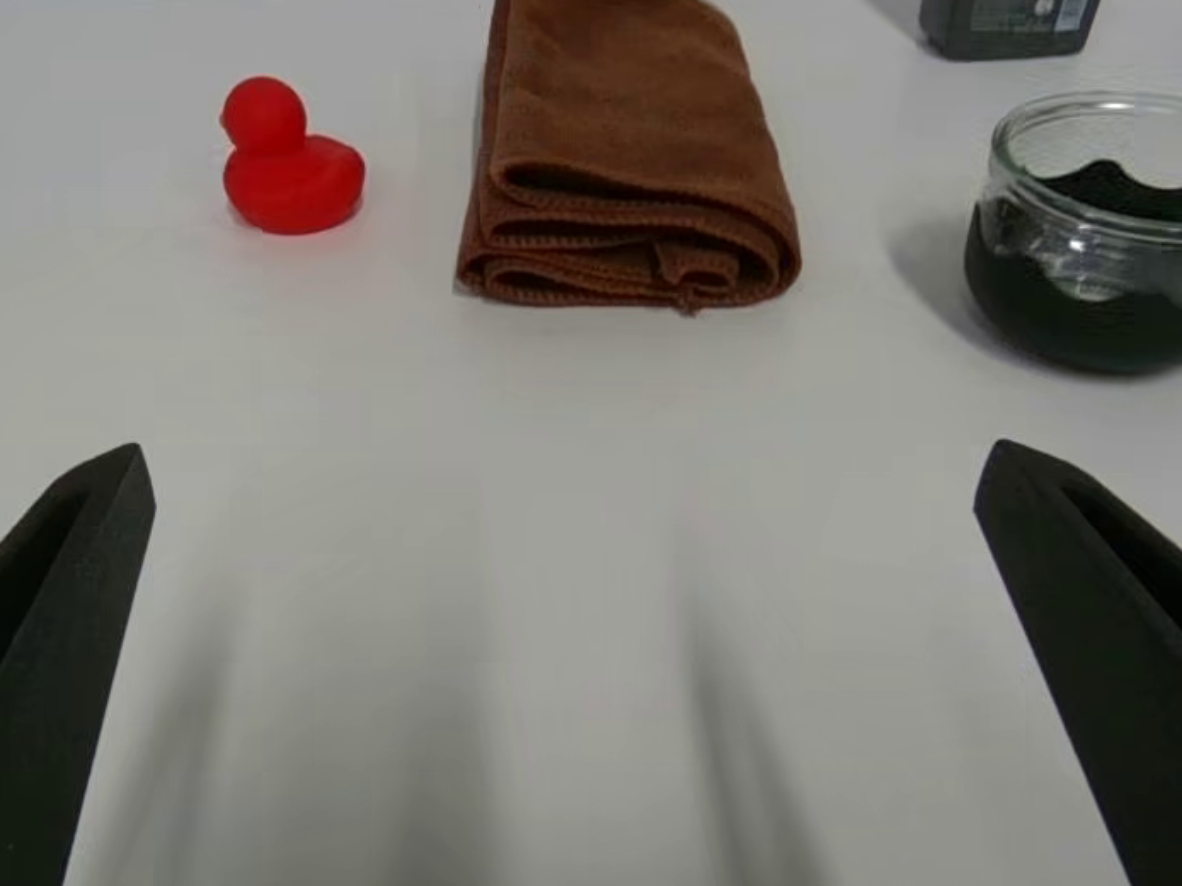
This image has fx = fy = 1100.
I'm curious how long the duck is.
5.1 cm

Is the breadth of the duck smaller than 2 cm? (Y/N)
N

